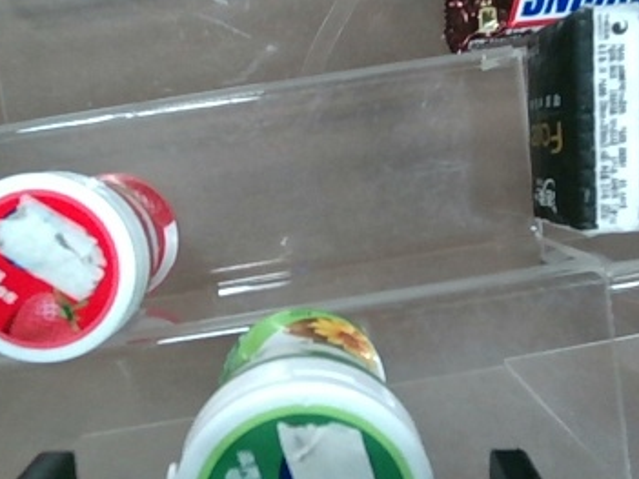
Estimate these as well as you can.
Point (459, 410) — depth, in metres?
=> It's roughly 0.232 metres from the lens.
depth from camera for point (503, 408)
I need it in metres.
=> That's 0.232 metres.
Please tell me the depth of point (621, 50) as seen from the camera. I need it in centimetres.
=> It's 22.4 centimetres away.
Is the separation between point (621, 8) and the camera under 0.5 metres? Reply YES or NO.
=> YES
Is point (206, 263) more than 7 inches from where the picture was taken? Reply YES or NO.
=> YES
